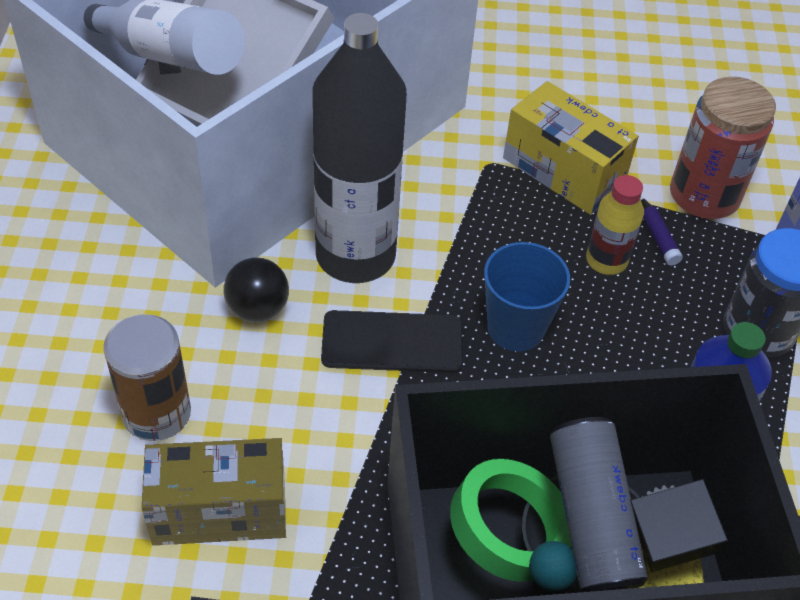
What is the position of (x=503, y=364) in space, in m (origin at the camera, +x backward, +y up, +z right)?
(-1.176, -0.066, 0.105)

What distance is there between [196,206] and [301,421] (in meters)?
0.23

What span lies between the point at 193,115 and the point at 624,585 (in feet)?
2.07

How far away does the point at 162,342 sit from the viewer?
1.03m

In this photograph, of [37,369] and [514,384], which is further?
[37,369]

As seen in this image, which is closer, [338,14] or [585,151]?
[585,151]

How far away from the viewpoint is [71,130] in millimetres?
1255

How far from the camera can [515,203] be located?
131.3 centimetres

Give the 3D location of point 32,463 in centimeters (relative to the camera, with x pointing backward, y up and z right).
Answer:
(-108.4, -15.3, -34.5)

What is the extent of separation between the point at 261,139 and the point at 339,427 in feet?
0.95

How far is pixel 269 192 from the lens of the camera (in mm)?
1192

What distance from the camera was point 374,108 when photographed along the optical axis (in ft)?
3.43

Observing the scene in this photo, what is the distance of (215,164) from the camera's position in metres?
1.09

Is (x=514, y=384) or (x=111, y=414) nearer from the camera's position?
(x=514, y=384)

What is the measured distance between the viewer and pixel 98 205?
128.4 cm

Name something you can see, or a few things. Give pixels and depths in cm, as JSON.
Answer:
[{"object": "box", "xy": [568, 146], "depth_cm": 126.4}, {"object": "can", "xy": [148, 376], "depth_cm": 101.5}]

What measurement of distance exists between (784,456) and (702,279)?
0.732ft

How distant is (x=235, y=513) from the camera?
100.3 cm
